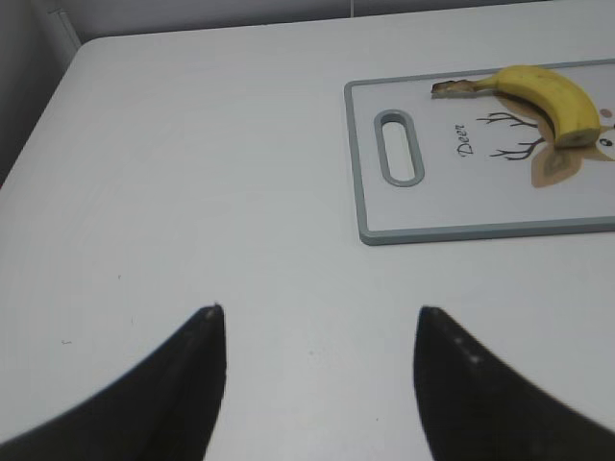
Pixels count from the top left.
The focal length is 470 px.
Query: How far does the camera sit from the spot at (534, 36)? Use a full sentence.
Result: The spot at (534, 36) has a depth from the camera of 0.577 metres.
Query: I want the one farther from the camera, the spot at (173, 368) or the spot at (408, 354). Use a full sentence.
Result: As for the spot at (173, 368) and the spot at (408, 354), the farther away is the spot at (408, 354).
Query: Where along the depth axis is the spot at (184, 85), counting from the camera? Answer in a sentence.
Result: The distance between the camera and the spot at (184, 85) comes out to 0.581 metres.
Query: What's the distance from my viewpoint to the spot at (307, 370)? Use a full sentence.
Result: The camera is separated from the spot at (307, 370) by 0.339 metres.
Query: Checking: how far is the spot at (520, 389) from my camera right now? Use a full sentence.
Result: The z-distance from the camera to the spot at (520, 389) is 0.082 metres.
Query: Check: the spot at (491, 302) nearer than 0.2 metres to camera? Yes or no?
Result: no
Query: how far the spot at (173, 368) from the spot at (534, 36)
Use a full sentence.
Result: The vector from the spot at (173, 368) to the spot at (534, 36) has a length of 0.625 metres.
